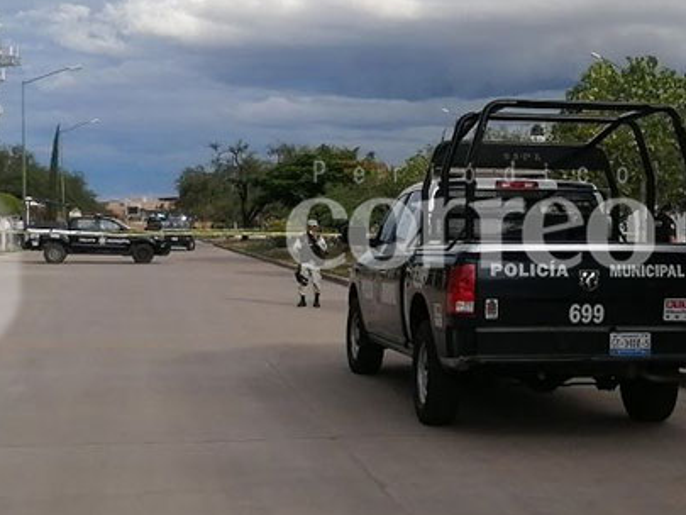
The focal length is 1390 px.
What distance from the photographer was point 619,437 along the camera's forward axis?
10207 mm

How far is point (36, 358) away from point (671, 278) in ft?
28.6

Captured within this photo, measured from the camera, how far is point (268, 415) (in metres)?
11.4

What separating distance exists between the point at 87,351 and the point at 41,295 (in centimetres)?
1291

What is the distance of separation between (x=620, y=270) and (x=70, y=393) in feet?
18.2

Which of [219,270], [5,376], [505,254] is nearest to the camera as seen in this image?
[505,254]

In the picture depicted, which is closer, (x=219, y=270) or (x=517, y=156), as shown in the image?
(x=517, y=156)

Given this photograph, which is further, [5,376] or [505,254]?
[5,376]

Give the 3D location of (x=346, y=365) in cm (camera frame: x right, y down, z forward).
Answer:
(5, 118, 1539)

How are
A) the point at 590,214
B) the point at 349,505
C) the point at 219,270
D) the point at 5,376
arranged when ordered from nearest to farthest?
the point at 349,505 → the point at 590,214 → the point at 5,376 → the point at 219,270

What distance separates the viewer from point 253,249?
70.0m

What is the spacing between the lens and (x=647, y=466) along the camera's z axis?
29.5 ft

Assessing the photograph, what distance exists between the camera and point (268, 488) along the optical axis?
8.36 meters

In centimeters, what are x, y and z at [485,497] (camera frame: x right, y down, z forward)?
(83, 139, 806)

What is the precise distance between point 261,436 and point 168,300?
57.8 feet

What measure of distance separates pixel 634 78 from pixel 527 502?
2298cm

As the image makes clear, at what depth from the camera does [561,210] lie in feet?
38.9

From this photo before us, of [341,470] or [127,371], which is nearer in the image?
[341,470]

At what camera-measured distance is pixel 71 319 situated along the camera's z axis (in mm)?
22647

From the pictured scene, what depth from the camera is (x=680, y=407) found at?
1190 cm

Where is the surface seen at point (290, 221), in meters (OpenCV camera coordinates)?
(-2.33, -1.66, 63.52)

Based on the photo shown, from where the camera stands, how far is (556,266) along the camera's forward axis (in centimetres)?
996

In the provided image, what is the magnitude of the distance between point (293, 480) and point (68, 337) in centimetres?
1100
